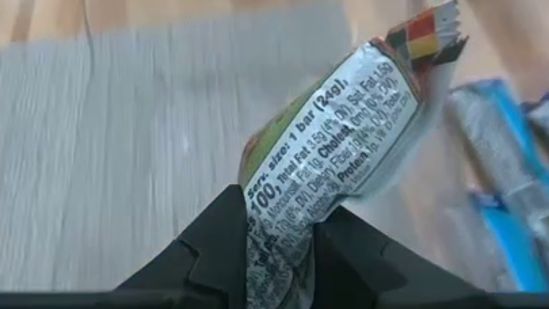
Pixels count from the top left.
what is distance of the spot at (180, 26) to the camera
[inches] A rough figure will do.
14 inches.
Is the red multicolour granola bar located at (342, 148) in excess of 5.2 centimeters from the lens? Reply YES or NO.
YES.
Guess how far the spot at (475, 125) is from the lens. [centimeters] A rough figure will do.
28 centimeters.
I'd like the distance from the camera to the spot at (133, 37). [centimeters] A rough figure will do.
35 centimeters.
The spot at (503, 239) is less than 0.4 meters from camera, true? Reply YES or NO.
YES.
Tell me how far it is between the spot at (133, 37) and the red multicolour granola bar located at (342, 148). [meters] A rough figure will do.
0.30 meters.
